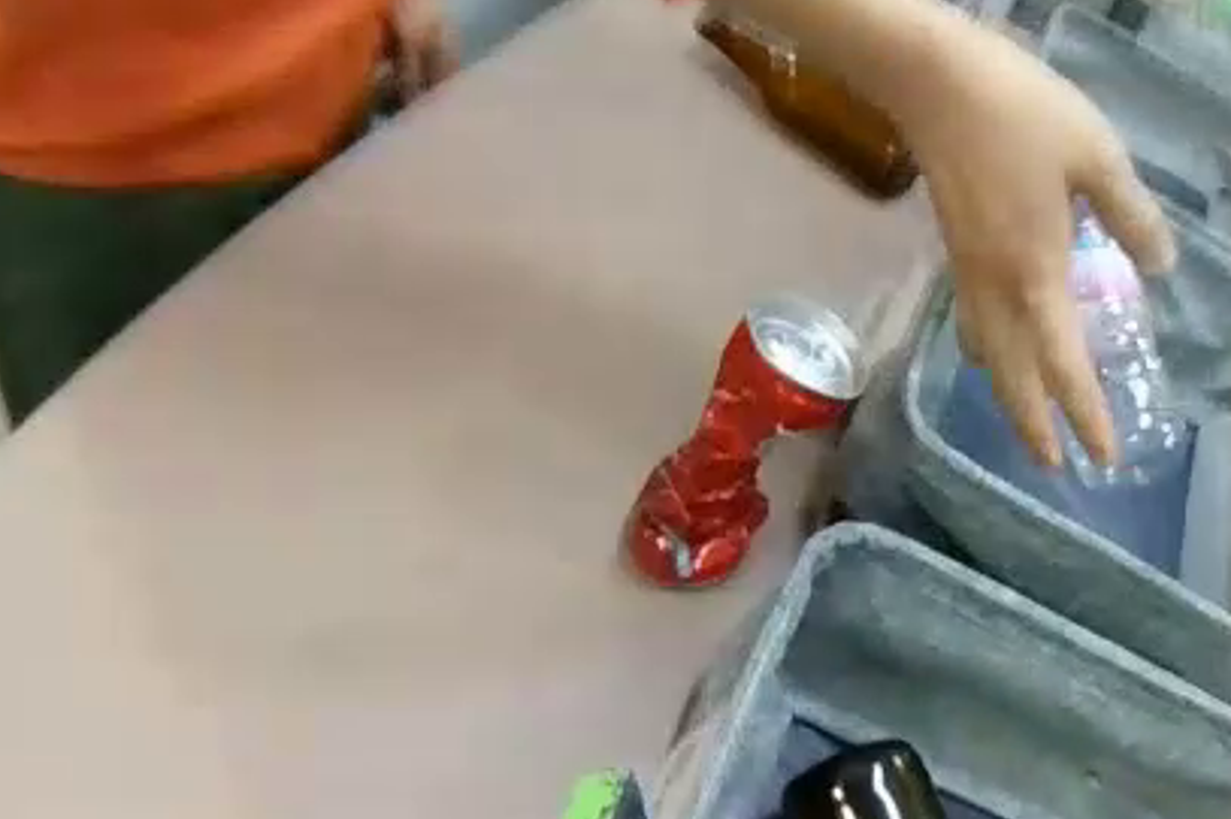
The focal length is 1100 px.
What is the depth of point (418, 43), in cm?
65.4
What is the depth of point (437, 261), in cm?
53.7
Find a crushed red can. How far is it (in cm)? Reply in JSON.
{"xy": [793, 361], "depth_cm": 39.1}
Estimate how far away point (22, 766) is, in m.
0.32
